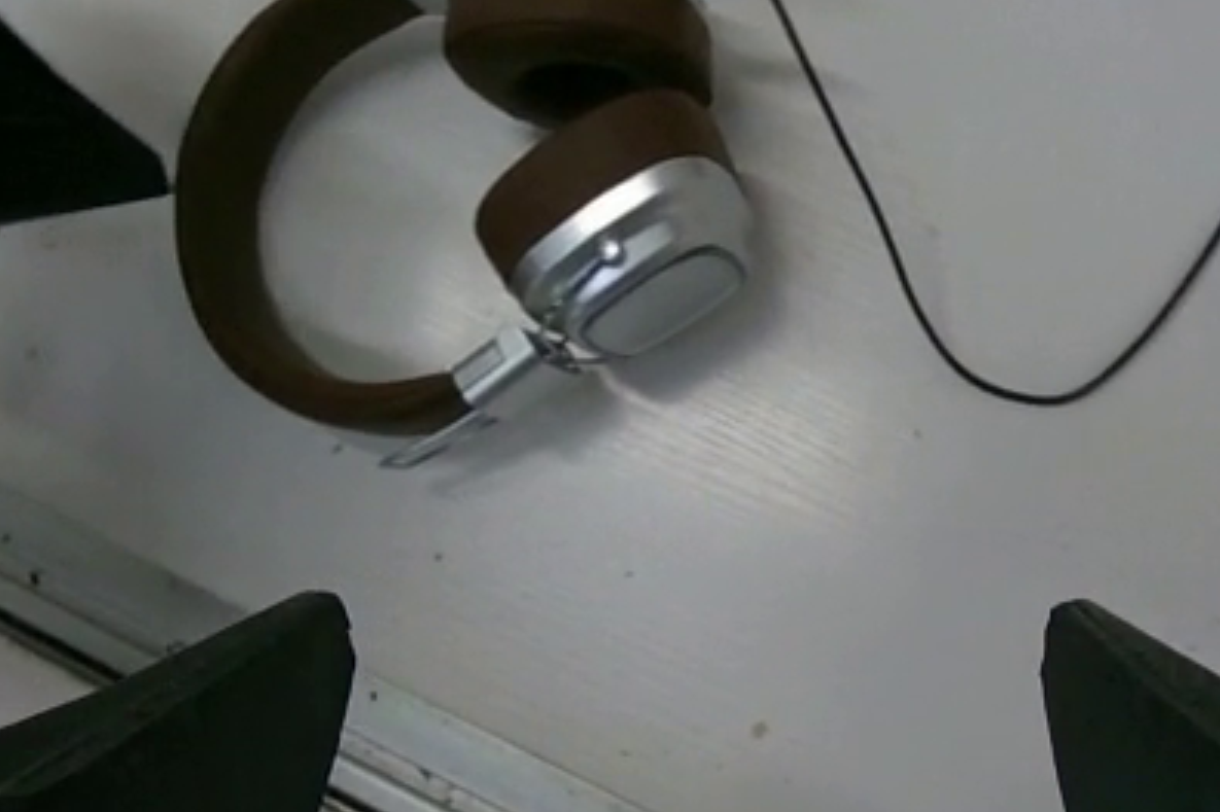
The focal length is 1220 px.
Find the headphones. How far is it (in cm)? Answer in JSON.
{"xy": [619, 230], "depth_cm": 31.3}
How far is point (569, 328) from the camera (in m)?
0.33
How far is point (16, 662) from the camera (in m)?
0.40
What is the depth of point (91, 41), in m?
0.43
